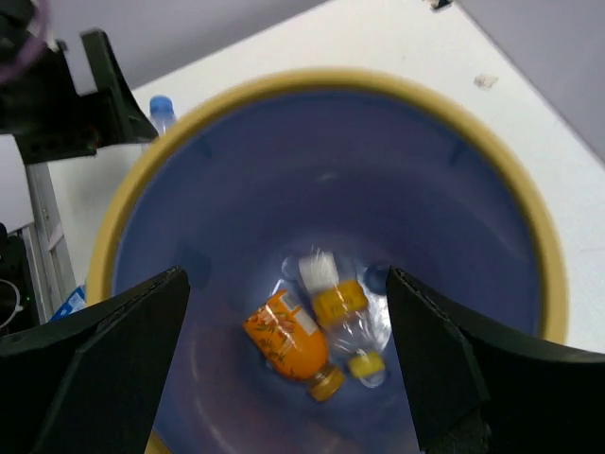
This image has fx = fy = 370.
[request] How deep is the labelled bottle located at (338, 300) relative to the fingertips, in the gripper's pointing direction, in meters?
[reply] ~0.096 m
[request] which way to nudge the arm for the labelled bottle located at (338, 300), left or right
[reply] right
